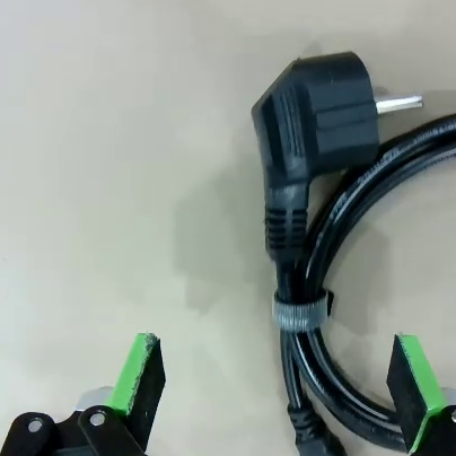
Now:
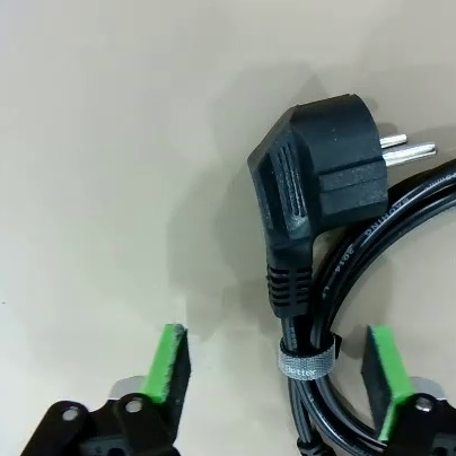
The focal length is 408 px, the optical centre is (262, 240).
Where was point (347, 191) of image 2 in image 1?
[341, 130]
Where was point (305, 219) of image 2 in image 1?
[302, 159]
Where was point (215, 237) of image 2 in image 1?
[215, 188]
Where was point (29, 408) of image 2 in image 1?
[18, 372]
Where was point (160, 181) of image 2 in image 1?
[167, 133]
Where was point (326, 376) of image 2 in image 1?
[318, 330]
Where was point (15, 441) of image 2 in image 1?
[0, 412]
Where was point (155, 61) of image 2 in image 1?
[170, 25]
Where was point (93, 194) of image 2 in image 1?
[102, 146]
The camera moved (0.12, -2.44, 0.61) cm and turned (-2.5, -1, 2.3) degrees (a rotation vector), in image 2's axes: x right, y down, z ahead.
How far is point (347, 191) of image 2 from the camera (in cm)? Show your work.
Same point in image 1: (341, 130)
Lens distortion: too large to triangulate
Estimated depth ≈ 10.4 cm
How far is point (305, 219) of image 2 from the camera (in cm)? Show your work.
Same point in image 1: (302, 159)
Lens distortion: small
With the camera's turn undone = (302, 159) rotated by (2.5, 1, -2.3) degrees = (306, 138)
Shift in y = 138 − 219 = -81 px
Pixels from centre = 138 − 240 = -102 px
Depth = (focal length × move down − pixels from centre × move ahead) / shift = (408 × (-2.44) − (-102) × 0.61) / (-81) = (-995.52 − (-62.22)) / (-81) = -933.3 / (-81) = 11.5 cm
